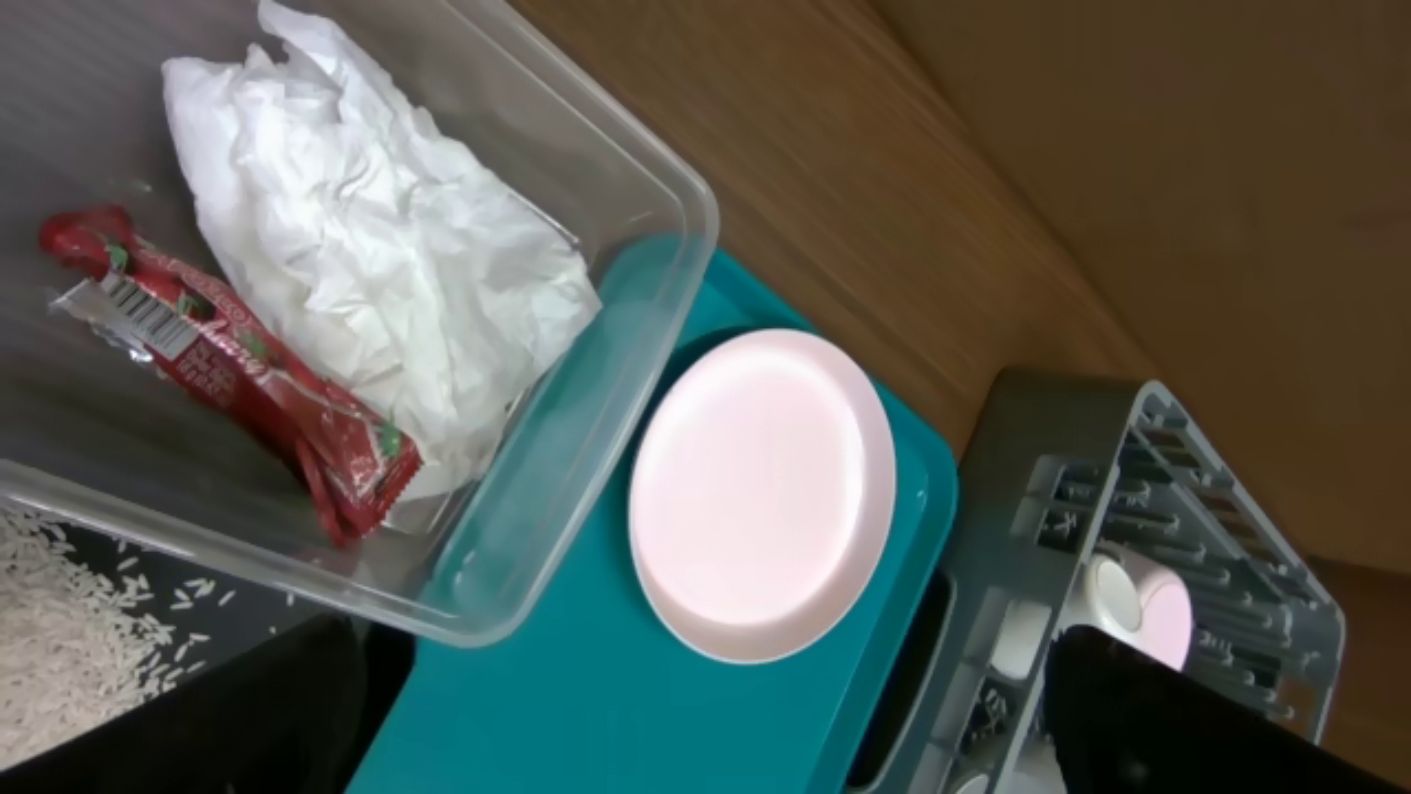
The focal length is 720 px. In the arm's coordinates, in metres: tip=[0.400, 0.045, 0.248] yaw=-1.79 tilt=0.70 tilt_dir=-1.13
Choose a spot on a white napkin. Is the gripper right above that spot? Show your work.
White napkin: pixel (393, 263)
Where the gripper would land: (397, 459)
Gap right in the image ≈ 0.001 m
Gap up in the image ≈ 0.075 m
Image right, in the arm's axes = (cos(yaw), sin(yaw)) = (cos(-1.79), sin(-1.79)) = (-0.217, -0.976)
Image up, in the arm's axes = (-sin(yaw), cos(yaw)) = (0.976, -0.217)
Move = gap right × image right + gap up × image up = 0.001 × (-0.217, -0.976) + 0.075 × (0.976, -0.217) = (0.073, -0.017) m
New position = tip + move = (0.400, 0.045) + (0.073, -0.017) = (0.473, 0.028) m
Length of the move = √(0.073² + (-0.017)²) = 0.075 m
Lined up (within 0.02 m)? 0.075 ≥ 0.02, so no
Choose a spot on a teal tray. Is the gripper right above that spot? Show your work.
Teal tray: pixel (580, 706)
Where the gripper would land: (397, 459)
Gap right in the image ≈ 0.095 m
Gap up in the image ≈ -0.141 m
Image right, in the arm's axes = (cos(yaw), sin(yaw)) = (cos(-1.79), sin(-1.79)) = (-0.217, -0.976)
Image up, in the arm's axes = (-sin(yaw), cos(yaw)) = (0.976, -0.217)
Move = gap right × image right + gap up × image up = 0.095 × (-0.217, -0.976) + (-0.141) × (0.976, -0.217) = (-0.158, -0.062) m
New position = tip + move = (0.400, 0.045) + (-0.158, -0.062) = (0.242, -0.017) m
Length of the move = √((-0.158)² + (-0.062)²) = 0.170 m
Lined up (within 0.02 m)? 0.170 ≥ 0.02, so no
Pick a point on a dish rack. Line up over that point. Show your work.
Dish rack: pixel (1094, 466)
Where the gripper would land: (397, 459)
Gap right in the image ≈ 0.401 m
Gap up in the image ≈ -0.024 m
Image right, in the arm's axes = (cos(yaw), sin(yaw)) = (cos(-1.79), sin(-1.79)) = (-0.217, -0.976)
Image up, in the arm's axes = (-sin(yaw), cos(yaw)) = (0.976, -0.217)
Move = gap right × image right + gap up × image up = 0.401 × (-0.217, -0.976) + (-0.024) × (0.976, -0.217) = (-0.110, -0.386) m
New position = tip + move = (0.400, 0.045) + (-0.110, -0.386) = (0.290, -0.341) m
Length of the move = √((-0.110)² + (-0.386)²) = 0.401 m
Lined up already (within 0.02 m)? 0.401 ≥ 0.02, so no
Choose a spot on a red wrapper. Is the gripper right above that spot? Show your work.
Red wrapper: pixel (184, 312)
Where the gripper would land: (397, 459)
Gap right in the image ≈ -0.065 m
Gap up in the image ≈ 0.052 m
Image right, in the arm's axes = (cos(yaw), sin(yaw)) = (cos(-1.79), sin(-1.79)) = (-0.217, -0.976)
Image up, in the arm's axes = (-sin(yaw), cos(yaw)) = (0.976, -0.217)
Move = gap right × image right + gap up × image up = -0.065 × (-0.217, -0.976) + 0.052 × (0.976, -0.217) = (0.065, 0.052) m
New position = tip + move = (0.400, 0.045) + (0.065, 0.052) = (0.465, 0.097) m
Length of the move = √(0.065² + 0.052²) = 0.083 m
Lined up (within 0.02 m)? 0.083 ≥ 0.02, so no
